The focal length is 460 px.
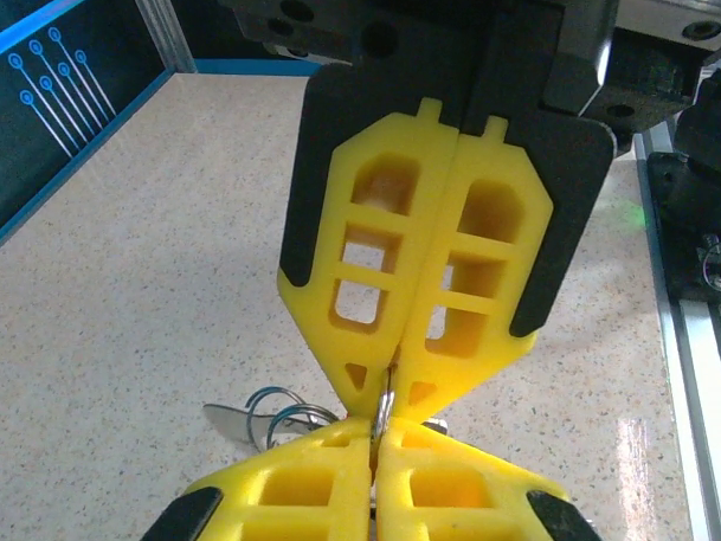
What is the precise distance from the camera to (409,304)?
8.5 centimetres

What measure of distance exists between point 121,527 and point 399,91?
378 mm

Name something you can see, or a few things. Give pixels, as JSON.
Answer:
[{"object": "keyring", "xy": [385, 404]}]

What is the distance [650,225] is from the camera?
0.451 meters

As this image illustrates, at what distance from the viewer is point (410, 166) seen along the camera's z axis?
3.11 inches

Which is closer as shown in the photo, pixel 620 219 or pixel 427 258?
pixel 427 258

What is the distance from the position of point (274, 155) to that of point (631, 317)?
445 millimetres

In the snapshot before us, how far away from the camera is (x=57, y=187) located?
62.8cm

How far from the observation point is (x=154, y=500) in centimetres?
33.9

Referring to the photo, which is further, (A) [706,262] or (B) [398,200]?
(A) [706,262]

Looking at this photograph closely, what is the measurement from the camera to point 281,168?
0.580 metres

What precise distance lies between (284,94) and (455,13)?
0.676 metres

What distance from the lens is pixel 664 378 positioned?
0.351 metres

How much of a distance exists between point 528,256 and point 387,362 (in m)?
0.033

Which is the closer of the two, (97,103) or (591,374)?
(591,374)

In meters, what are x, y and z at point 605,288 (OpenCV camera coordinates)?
(0.221, 0.016, 0.410)

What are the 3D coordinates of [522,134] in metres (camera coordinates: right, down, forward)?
(0.026, -0.022, 0.074)

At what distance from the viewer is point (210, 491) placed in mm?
63
